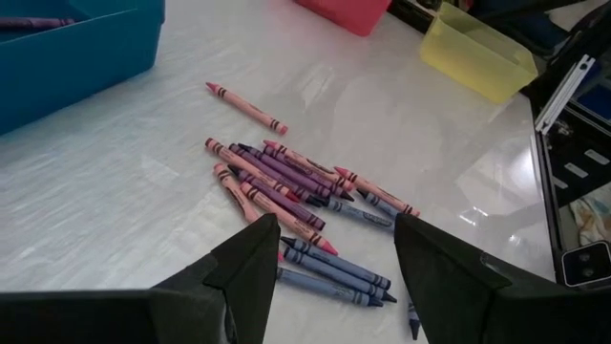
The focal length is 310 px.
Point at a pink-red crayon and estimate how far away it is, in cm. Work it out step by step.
Position in the image: (249, 109)
Edges: (206, 83), (286, 131)
Size in the image = √((286 - 206)² + (131 - 83)²) = 93 px
Actual size ≈ 9.2 cm
Depth = focal length × actual size / size in the image = 310 × 9.2 / 93 = 30.7 cm
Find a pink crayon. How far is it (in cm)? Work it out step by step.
Position in the image: (304, 230)
Edges: (241, 186), (337, 254)
Size in the image = √((337 - 241)² + (254 - 186)²) = 118 px
Actual size ≈ 8.8 cm
Depth = focal length × actual size / size in the image = 310 × 8.8 / 118 = 23.1 cm
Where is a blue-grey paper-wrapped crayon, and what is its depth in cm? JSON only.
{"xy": [287, 276], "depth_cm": 20.7}
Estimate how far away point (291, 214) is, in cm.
23.8
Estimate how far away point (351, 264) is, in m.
0.23
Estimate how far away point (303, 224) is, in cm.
23.2
